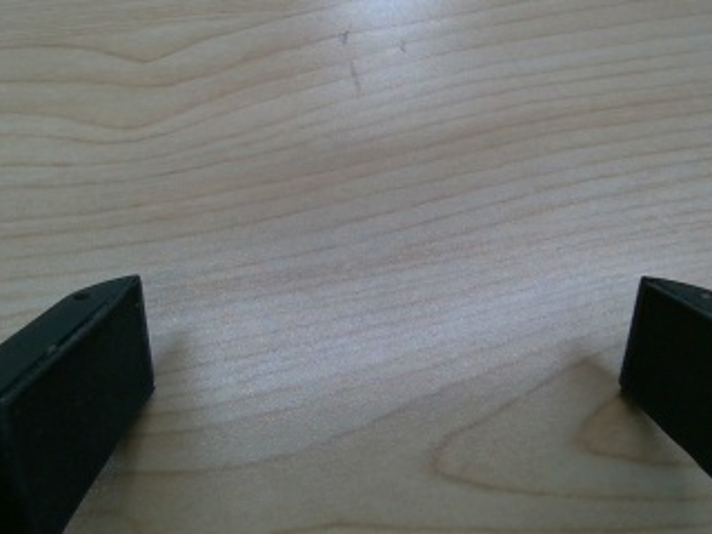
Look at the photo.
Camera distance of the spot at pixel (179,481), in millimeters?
~86 mm.
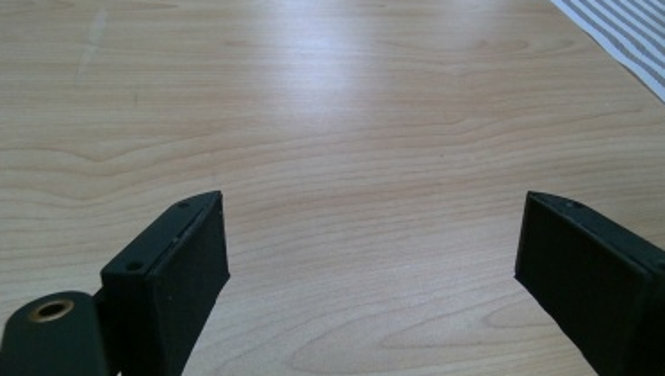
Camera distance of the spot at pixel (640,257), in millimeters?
~66 mm.
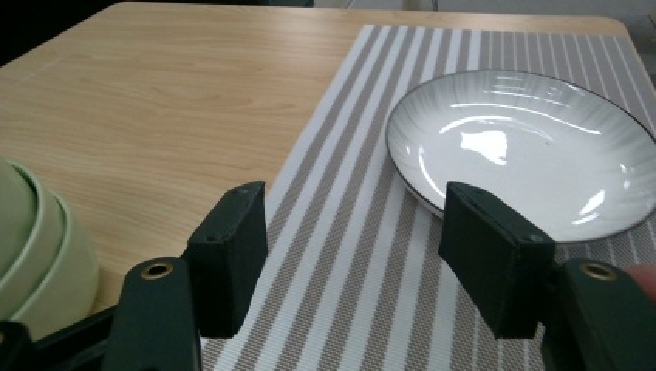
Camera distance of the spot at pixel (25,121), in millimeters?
~384 mm.
